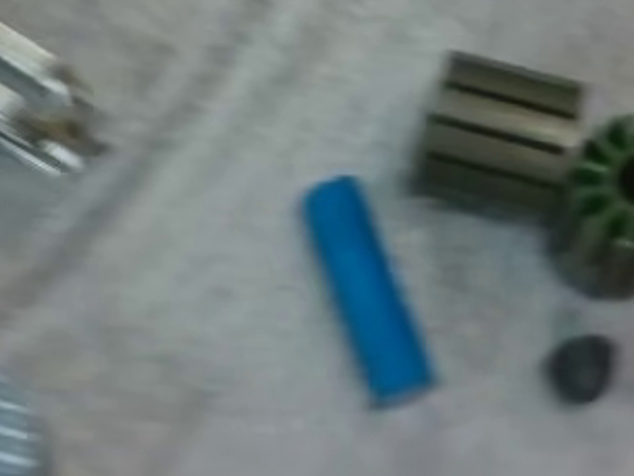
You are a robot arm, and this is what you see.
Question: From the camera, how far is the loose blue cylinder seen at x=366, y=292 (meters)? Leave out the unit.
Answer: 0.340

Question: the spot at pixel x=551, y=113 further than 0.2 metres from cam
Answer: yes

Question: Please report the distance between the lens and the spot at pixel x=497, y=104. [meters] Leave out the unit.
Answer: 0.343

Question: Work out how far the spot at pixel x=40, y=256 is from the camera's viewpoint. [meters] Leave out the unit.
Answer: 0.358

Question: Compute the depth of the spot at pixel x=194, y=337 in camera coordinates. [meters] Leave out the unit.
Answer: 0.350

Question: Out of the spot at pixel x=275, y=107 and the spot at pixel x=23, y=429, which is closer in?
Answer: spot at pixel x=23, y=429

